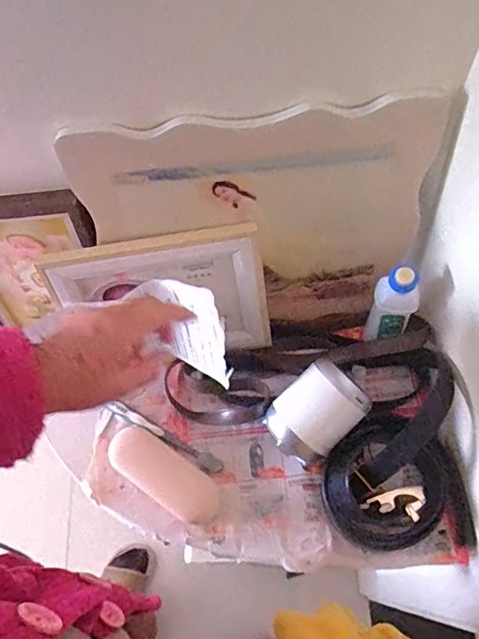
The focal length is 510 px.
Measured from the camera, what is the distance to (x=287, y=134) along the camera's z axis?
1.380 ft

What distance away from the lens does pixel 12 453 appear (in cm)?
37.1

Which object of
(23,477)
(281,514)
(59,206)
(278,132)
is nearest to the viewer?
(278,132)

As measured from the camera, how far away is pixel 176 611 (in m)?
1.146

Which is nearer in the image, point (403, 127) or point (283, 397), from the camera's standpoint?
point (403, 127)

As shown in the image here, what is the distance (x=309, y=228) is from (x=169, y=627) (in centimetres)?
102.1

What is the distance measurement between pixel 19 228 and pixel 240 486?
0.341 meters

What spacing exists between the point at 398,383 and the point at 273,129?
311mm

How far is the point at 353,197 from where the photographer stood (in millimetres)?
480

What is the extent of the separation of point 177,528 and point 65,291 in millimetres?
264

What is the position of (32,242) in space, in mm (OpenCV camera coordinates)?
(-205, -76, 508)

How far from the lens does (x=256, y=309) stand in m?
0.566

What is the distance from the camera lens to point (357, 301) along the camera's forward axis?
0.585m

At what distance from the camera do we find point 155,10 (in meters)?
0.312

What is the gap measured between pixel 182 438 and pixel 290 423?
13.5cm

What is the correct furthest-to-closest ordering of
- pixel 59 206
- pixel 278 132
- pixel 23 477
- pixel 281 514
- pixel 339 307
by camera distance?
1. pixel 23 477
2. pixel 339 307
3. pixel 281 514
4. pixel 59 206
5. pixel 278 132

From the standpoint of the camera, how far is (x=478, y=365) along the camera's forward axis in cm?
47.4

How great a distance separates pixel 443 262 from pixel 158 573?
100.1 centimetres

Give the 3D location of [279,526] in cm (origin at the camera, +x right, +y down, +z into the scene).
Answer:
(4.0, 20.7, 51.4)

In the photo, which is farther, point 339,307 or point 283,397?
point 339,307

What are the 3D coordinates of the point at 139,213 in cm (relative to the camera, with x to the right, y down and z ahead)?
(-9.1, -9.6, 46.7)

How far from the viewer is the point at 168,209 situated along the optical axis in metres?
0.466

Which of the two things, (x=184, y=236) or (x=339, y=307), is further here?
(x=339, y=307)
